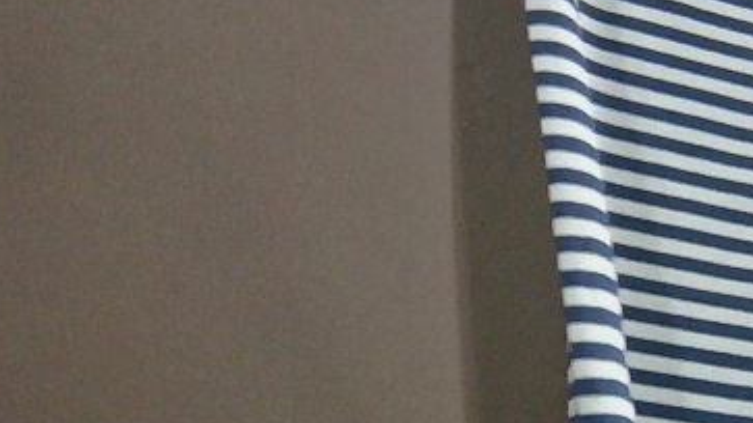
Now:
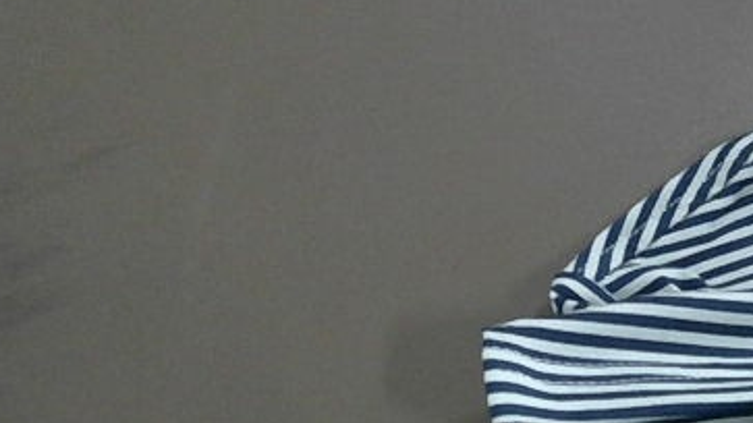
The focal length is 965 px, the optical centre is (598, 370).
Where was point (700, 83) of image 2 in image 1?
out of view
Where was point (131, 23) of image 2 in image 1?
out of view
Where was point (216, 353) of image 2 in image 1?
out of view
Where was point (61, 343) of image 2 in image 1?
out of view
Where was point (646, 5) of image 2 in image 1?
out of view
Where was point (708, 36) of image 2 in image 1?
out of view
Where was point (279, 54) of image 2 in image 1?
out of view
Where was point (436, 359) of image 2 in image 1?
out of view
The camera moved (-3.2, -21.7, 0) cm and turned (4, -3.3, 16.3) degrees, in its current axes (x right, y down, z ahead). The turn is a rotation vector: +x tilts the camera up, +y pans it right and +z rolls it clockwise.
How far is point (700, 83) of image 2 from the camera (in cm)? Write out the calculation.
In image 1: out of view, so can't triangulate
Depth ≈ 28.5 cm
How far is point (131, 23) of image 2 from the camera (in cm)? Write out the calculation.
In image 1: out of view, so can't triangulate
Depth ≈ 26.8 cm
